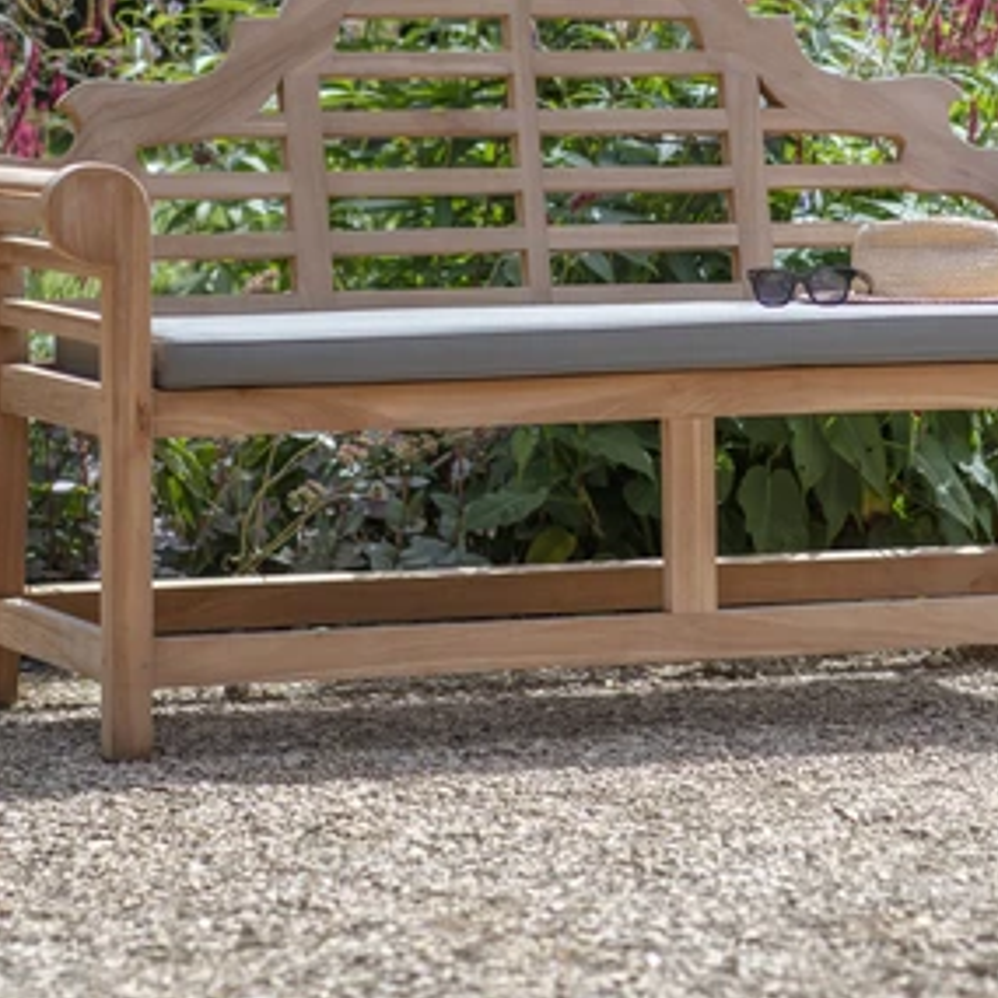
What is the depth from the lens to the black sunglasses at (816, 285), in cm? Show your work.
Edges: (750, 288), (870, 283)
Real size across the view: about 16.0 cm
Apparent size = sqrt((870 - 750)^2 + (288 - 283)^2) = 120 px
Focal length: about 5320 px
Depth = focal length * real size / apparent size = 5320 * 16.0 / 120 = 709.3 cm
